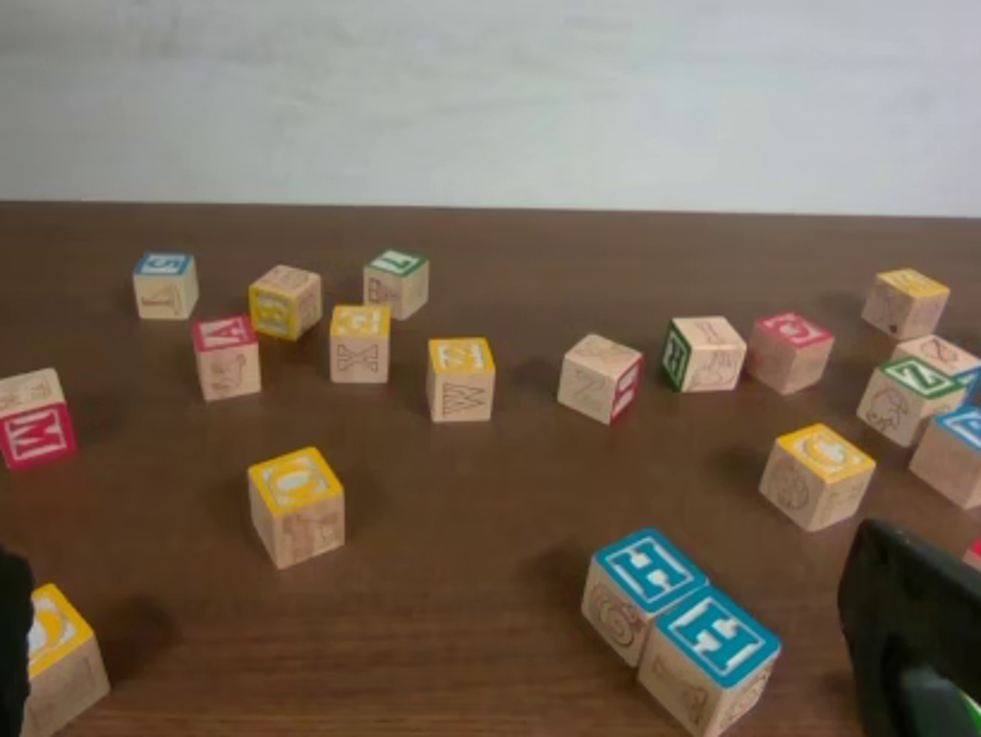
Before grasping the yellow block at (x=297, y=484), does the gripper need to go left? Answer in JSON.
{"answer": true}
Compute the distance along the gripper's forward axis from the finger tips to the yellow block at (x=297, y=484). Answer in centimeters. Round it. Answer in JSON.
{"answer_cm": 18}
